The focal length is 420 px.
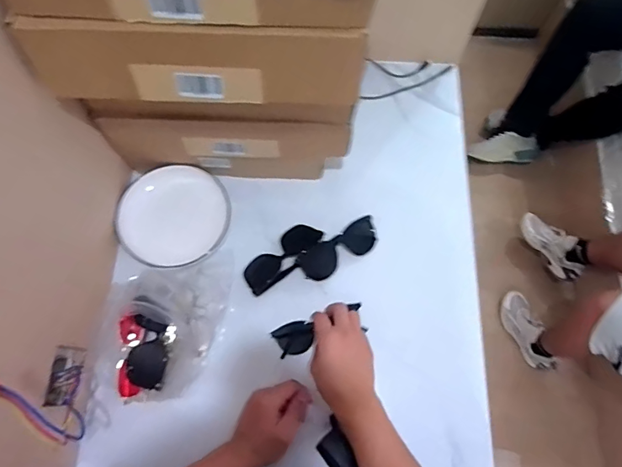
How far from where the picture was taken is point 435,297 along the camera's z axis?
0.657 m

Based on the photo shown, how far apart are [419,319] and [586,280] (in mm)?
1068

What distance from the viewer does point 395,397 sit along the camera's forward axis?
635 millimetres

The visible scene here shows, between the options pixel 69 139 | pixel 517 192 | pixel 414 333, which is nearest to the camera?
pixel 69 139

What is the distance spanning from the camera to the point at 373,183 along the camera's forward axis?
740 mm

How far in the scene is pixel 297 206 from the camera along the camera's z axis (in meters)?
0.719

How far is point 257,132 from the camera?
0.622 meters

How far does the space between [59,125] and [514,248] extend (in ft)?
5.224

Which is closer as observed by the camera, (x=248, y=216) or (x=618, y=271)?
(x=248, y=216)

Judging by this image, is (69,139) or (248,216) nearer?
(69,139)

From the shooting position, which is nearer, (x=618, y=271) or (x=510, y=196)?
(x=618, y=271)

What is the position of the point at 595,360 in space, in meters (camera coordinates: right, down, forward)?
(0.906, 0.404, 1.291)

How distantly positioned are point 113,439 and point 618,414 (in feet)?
4.516

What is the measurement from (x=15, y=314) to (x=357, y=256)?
0.455 meters

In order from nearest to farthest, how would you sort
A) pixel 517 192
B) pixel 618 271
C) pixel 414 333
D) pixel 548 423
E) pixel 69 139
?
pixel 69 139 → pixel 414 333 → pixel 618 271 → pixel 548 423 → pixel 517 192

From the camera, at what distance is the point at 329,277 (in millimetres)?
679

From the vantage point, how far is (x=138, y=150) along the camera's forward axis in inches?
29.12

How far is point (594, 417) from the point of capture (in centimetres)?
128.9

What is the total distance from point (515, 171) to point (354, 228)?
1354 millimetres

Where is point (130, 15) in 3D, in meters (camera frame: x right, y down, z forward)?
(-0.176, -0.213, 0.429)

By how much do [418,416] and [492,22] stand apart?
183.1 cm

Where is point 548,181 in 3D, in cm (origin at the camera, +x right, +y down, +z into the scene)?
(92.8, -20.3, 160.9)

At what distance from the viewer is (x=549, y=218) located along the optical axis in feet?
5.206
